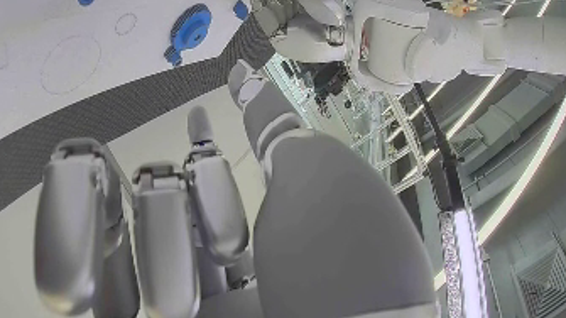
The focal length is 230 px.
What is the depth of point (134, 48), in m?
0.228
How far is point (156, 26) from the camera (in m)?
0.230
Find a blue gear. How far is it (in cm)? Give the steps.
Pixel: (190, 29)
Edges: (164, 57), (208, 10)
Apparent size = sqrt((208 - 164)**2 + (57 - 10)**2) = 64 px
Real size ~ 7.8 cm
Distance from the camera = focal length * real size / apparent size = 230 * 7.8 / 64 = 28.0 cm
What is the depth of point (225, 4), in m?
0.305
